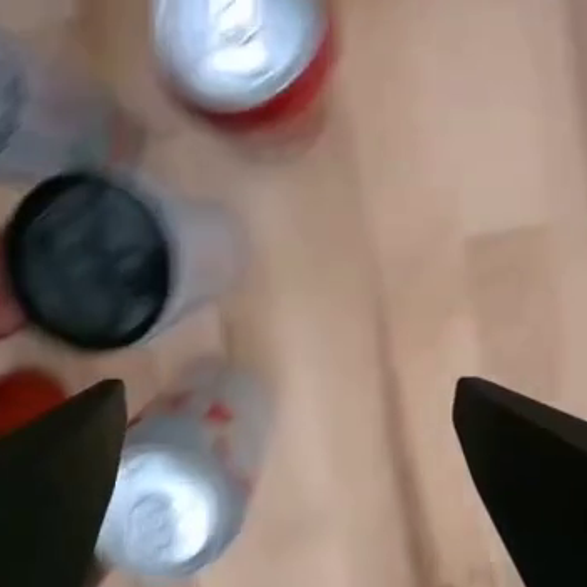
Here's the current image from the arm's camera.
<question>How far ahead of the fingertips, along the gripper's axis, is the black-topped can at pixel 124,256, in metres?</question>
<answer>About 0.060 m</answer>
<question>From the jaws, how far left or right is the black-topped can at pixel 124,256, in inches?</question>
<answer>Left: 1.8 in</answer>
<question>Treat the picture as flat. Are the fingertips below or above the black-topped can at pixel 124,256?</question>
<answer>Below</answer>
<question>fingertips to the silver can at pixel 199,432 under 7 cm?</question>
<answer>No</answer>
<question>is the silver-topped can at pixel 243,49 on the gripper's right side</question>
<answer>No</answer>
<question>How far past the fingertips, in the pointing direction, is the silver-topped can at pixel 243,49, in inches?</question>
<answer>About 3.9 in</answer>
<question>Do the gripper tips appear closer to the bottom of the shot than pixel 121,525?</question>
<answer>No</answer>
